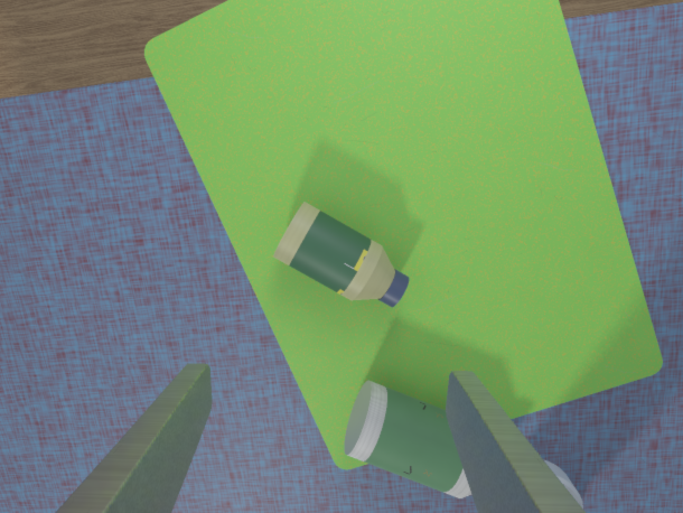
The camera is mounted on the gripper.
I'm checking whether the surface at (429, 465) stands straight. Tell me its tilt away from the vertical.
86 degrees
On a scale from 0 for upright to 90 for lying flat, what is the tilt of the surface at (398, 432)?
58 degrees
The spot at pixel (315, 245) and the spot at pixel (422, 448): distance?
19.0 cm
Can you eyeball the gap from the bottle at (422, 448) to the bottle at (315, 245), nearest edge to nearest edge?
7.5 cm
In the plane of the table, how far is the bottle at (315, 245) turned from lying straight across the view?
30 degrees
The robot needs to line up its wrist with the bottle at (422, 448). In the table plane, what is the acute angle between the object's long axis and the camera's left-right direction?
22 degrees
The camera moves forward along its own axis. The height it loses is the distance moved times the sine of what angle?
76 degrees
